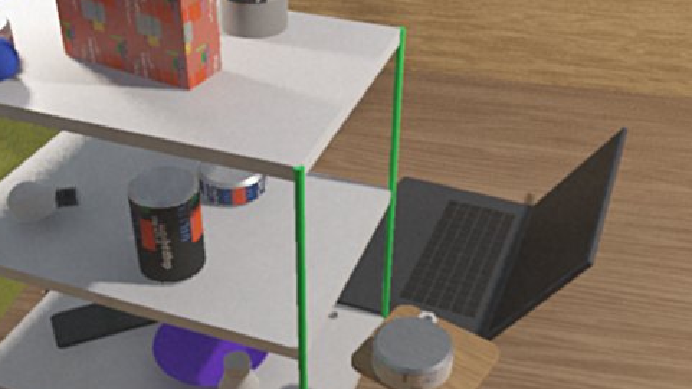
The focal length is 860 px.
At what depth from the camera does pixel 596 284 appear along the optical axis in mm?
1297

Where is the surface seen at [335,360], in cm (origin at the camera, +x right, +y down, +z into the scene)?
(-1.3, 22.0, 113.7)

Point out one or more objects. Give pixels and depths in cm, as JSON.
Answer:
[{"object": "can", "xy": [229, 185], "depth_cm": 102.6}, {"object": "laptop", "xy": [485, 247], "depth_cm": 134.5}]

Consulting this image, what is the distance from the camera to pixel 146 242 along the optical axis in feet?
2.94

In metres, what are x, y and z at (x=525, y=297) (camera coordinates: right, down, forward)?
(0.239, 0.137, 1.145)

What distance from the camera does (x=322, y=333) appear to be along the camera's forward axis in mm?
1178

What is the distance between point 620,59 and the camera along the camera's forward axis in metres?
1.76

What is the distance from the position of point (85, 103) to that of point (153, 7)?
0.11 metres

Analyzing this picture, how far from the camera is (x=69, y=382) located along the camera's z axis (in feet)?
3.60

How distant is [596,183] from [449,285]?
0.840 feet

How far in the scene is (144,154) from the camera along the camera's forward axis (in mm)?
1139

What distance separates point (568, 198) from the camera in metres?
1.29

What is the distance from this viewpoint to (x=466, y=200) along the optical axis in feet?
4.75
